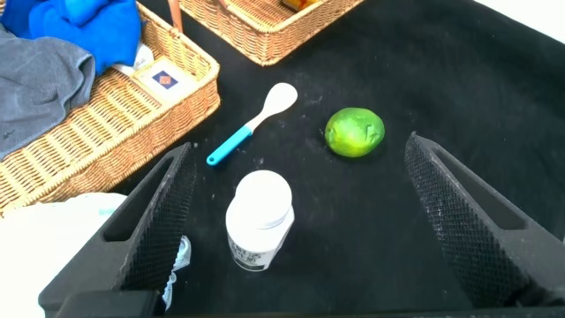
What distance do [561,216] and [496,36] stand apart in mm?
394

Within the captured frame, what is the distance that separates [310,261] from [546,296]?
27.7 cm

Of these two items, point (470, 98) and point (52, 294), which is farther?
point (470, 98)

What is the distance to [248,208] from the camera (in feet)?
0.65

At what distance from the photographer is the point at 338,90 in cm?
46.5

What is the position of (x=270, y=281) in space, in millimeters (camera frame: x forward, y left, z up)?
(308, 7, -133)

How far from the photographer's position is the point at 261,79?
45.8 centimetres

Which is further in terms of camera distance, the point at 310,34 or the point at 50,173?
the point at 310,34

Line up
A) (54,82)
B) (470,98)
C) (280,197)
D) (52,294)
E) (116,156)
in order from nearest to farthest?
(52,294) < (280,197) < (116,156) < (54,82) < (470,98)

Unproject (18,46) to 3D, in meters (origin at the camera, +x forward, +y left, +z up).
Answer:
(0.370, 0.337, 0.146)

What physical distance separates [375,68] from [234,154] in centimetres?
30.1

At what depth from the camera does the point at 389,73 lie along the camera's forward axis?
0.50m

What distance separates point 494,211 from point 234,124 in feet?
1.17

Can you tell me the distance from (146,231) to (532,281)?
0.09 metres

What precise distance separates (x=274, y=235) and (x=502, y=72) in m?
0.57

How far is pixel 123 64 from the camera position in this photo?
0.38 m

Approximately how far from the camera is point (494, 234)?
2.85 inches

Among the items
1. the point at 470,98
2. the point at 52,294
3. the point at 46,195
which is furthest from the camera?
the point at 470,98

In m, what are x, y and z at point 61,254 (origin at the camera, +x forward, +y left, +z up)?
(0.209, 0.159, -0.072)

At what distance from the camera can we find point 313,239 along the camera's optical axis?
13.24 inches

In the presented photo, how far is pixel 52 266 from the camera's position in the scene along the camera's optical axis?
0.20m

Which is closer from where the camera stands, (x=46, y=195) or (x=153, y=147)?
(x=46, y=195)

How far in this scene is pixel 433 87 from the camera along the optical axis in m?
0.49
